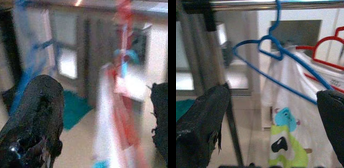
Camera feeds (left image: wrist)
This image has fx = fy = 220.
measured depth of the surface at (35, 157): 6.5 cm.
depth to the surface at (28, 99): 7.8 cm.
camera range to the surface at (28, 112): 7.1 cm.
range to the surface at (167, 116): 8.5 cm.
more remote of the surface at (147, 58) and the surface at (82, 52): The surface at (82, 52).
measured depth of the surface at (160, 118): 9.1 cm.
